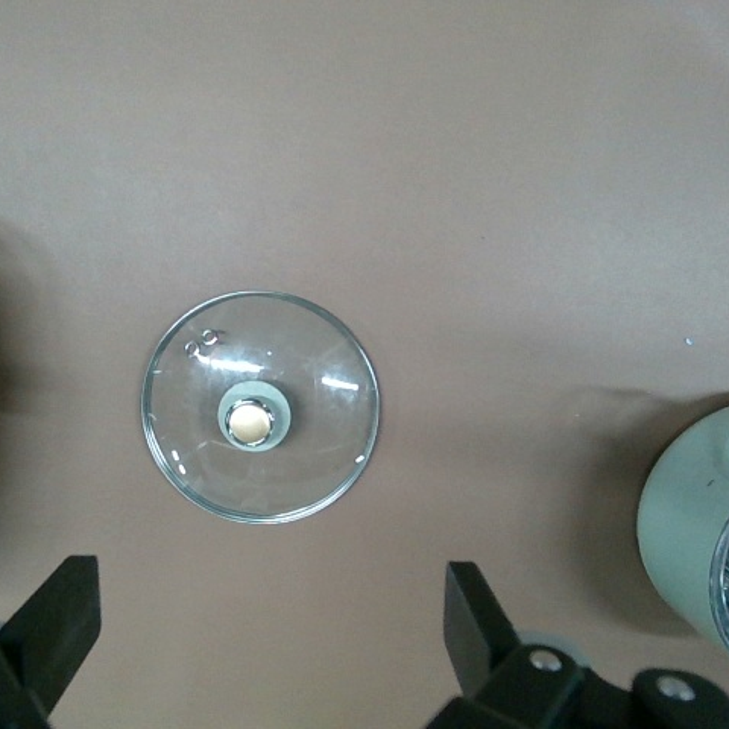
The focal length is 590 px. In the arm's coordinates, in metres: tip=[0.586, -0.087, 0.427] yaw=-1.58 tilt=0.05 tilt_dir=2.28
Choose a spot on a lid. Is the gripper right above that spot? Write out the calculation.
Lid: at (263, 394)
Going straight down, the gripper lands at: (317, 380)
Offset right in the picture ≈ -0.050 m
Offset up in the picture ≈ -0.007 m
Picture right, in the arm's axes = (cos(yaw), sin(yaw)) = (cos(-1.58), sin(-1.58)) = (-0.009, -1.000)
Picture up, in the arm's axes = (-sin(yaw), cos(yaw)) = (1.000, -0.009)
Move = offset right × picture right + offset up × picture up = -0.050 × (-0.009, -1.000) + (-0.007) × (1.000, -0.009) = (-0.007, 0.050) m
Target = tip + move = (0.586, -0.087) + (-0.007, 0.050) = (0.579, -0.037) m
Distance to move = √((-0.007)² + 0.050²) = 0.050 m
Lined up (within 0.02 m)? 0.050 ≥ 0.02, so no
